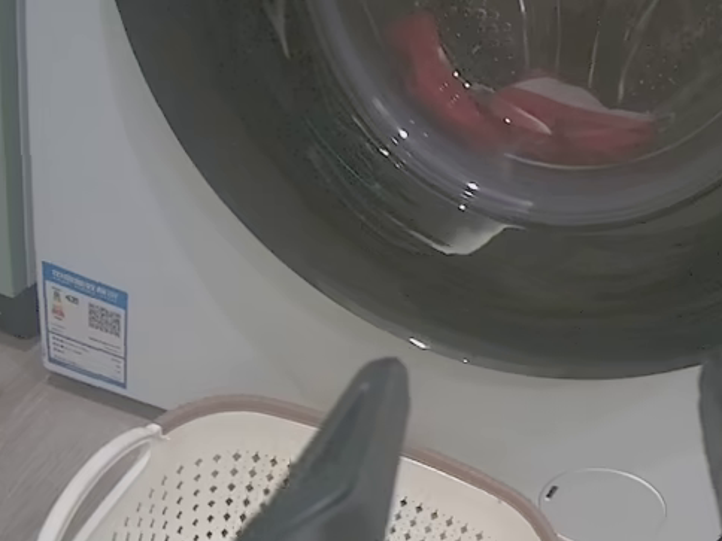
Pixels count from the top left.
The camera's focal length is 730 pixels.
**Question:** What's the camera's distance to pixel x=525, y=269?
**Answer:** Approximately 49.6 cm.

